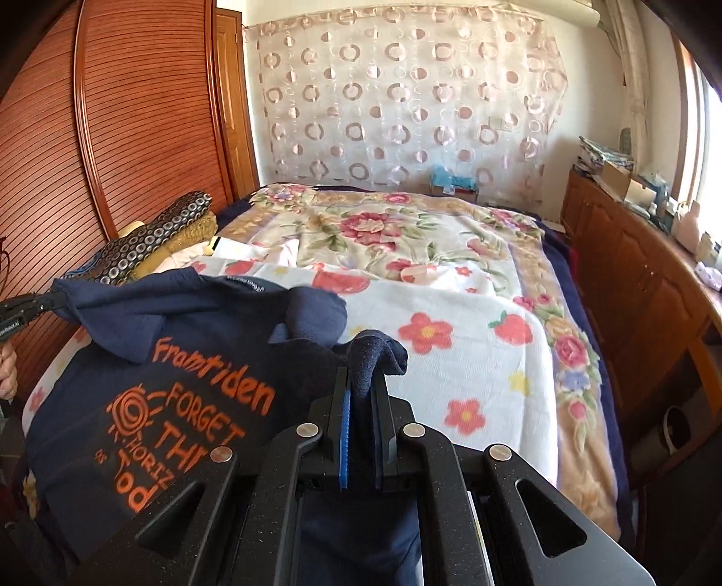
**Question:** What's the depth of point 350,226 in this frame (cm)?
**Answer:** 101.9 centimeters.

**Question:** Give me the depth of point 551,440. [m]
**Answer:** 0.163 meters.

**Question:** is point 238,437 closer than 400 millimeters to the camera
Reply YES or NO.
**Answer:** YES.

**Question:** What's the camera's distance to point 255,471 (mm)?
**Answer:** 64 millimeters.

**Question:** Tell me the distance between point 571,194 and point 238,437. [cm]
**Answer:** 210.9 centimeters.

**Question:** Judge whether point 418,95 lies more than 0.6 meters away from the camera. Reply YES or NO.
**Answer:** YES.

